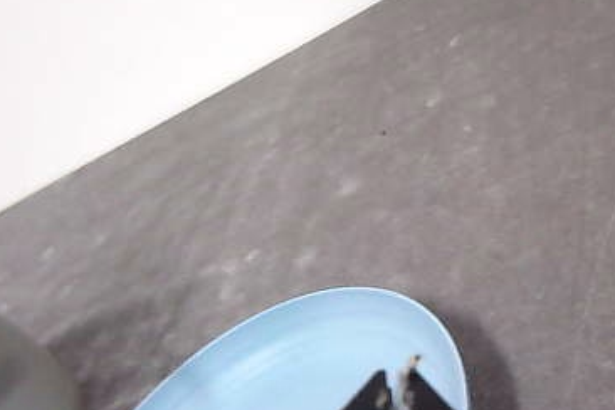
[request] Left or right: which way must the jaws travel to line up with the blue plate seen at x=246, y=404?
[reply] left
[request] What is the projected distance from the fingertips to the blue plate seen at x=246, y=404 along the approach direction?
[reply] ~19.3 centimeters
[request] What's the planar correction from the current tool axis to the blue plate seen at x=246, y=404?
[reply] left 7.1 centimeters and down 12.9 centimeters
